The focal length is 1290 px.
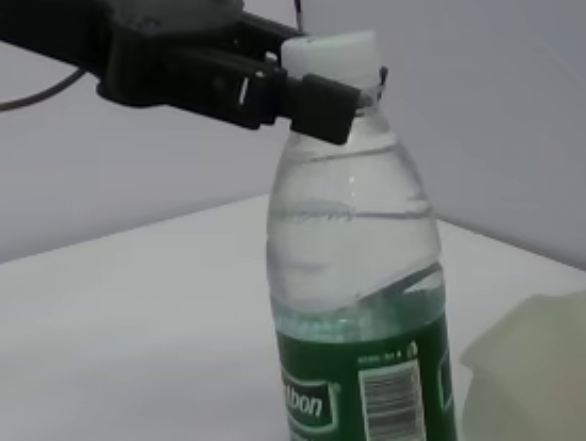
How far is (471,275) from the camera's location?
2.417 feet

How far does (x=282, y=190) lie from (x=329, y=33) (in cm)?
49.3

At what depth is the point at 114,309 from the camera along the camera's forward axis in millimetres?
762

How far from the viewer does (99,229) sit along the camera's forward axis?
3.018 ft

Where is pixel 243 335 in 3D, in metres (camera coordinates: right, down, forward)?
(-0.026, 0.062, 0.694)

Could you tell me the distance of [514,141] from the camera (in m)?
0.753

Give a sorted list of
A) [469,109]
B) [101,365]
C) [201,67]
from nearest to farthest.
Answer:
[201,67] → [101,365] → [469,109]

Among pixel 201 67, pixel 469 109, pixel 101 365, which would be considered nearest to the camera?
pixel 201 67

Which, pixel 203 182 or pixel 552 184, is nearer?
pixel 552 184

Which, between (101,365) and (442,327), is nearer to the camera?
(442,327)

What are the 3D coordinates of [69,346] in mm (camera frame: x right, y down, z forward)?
(-124, 70, 713)

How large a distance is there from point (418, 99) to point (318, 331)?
42.6cm

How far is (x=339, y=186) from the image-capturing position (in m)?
0.419

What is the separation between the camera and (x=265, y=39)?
1.446 ft

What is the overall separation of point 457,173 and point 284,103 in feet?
1.356

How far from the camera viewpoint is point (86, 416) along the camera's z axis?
0.618m

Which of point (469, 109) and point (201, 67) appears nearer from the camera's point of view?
point (201, 67)

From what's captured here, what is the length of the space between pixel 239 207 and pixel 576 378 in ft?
1.512

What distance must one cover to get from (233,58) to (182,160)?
1.681 feet

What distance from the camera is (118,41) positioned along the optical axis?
414mm

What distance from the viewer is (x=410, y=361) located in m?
0.427

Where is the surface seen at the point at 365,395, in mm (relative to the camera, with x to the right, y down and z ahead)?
(24, 58, 428)

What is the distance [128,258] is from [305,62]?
0.458 meters
